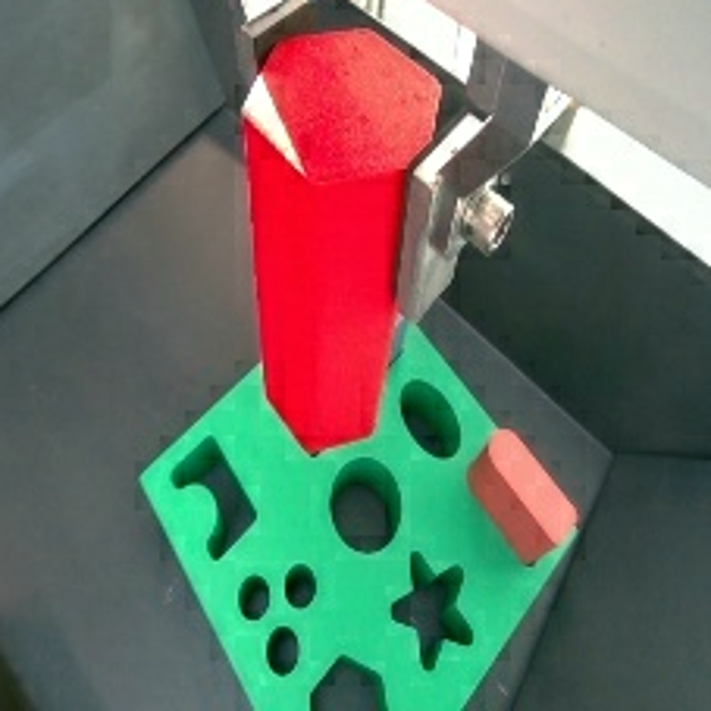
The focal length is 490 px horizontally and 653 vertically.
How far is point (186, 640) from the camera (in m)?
0.363
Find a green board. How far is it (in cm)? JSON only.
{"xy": [295, 584], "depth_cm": 37.2}
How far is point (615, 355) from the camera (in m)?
0.397
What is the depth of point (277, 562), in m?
0.340
